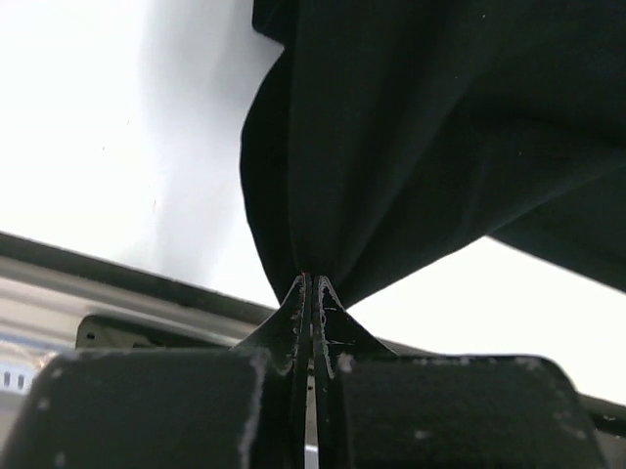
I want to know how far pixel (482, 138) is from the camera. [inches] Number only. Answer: 8.7
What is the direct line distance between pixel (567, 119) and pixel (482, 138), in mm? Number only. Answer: 53
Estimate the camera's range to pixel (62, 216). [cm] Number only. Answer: 24.6
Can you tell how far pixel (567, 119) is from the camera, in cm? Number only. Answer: 22.4
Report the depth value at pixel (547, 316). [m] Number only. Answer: 0.314
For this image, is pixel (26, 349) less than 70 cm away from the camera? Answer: yes
